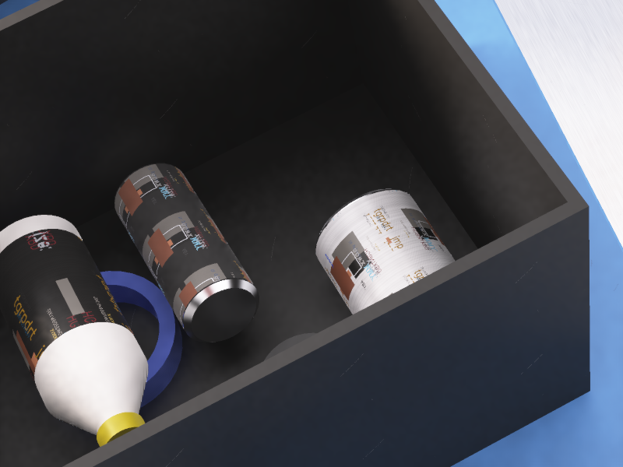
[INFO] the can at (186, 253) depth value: 113 cm.
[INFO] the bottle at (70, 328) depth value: 107 cm.
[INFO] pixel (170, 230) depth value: 115 cm.
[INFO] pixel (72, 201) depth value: 122 cm.
